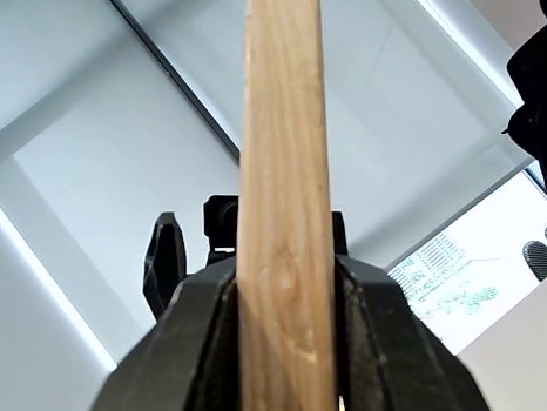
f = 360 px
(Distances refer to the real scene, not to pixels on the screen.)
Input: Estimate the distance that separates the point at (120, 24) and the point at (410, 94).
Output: Around 4.5ft.
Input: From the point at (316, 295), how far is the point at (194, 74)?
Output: About 6.0ft apart.
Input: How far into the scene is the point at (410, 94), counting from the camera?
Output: Roughly 5.5ft from the viewpoint.
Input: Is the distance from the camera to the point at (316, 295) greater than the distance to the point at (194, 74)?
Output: no
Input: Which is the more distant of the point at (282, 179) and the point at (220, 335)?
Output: My answer is the point at (282, 179).
